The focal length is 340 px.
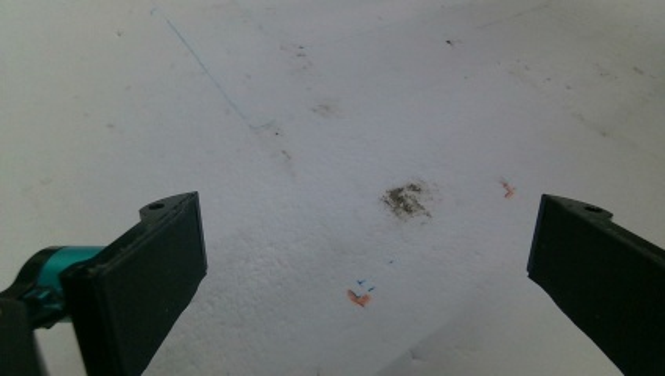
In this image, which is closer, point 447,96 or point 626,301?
point 626,301

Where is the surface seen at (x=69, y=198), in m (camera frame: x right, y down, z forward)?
(-0.117, 0.004, 0.151)

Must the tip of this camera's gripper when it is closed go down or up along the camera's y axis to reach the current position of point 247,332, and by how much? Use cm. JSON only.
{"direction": "down", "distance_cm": 4.6}

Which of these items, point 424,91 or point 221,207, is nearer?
point 221,207

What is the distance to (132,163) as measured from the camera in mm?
165

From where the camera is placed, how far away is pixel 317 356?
0.122m

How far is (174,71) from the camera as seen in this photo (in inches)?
8.23

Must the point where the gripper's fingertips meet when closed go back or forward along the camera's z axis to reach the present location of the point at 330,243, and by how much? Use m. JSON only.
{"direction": "forward", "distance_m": 0.035}

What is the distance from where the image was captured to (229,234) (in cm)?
14.7

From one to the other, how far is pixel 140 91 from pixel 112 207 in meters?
0.080

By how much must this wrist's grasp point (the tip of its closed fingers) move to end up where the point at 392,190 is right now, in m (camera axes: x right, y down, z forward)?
(0.020, -0.006, 0.056)

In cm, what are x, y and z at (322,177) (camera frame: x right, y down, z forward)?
(-0.5, -0.5, 17.0)

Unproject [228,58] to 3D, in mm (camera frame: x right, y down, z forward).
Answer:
(-68, -85, 222)

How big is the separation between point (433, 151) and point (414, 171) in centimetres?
2.1

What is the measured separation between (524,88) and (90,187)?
10.44 inches

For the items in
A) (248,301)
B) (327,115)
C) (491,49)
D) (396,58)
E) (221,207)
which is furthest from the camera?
(491,49)

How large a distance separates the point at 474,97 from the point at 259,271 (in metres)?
0.175

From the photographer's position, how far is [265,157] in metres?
0.175

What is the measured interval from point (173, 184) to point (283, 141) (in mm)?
58

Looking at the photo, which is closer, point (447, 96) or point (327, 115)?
point (327, 115)

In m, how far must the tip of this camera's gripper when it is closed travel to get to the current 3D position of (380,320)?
0.048

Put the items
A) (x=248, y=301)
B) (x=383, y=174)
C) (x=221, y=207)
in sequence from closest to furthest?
1. (x=248, y=301)
2. (x=221, y=207)
3. (x=383, y=174)

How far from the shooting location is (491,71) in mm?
242

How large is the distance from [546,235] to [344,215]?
8.7cm

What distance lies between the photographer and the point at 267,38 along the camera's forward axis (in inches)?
9.49

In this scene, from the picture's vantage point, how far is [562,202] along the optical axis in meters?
0.083

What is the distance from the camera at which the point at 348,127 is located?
0.634 ft
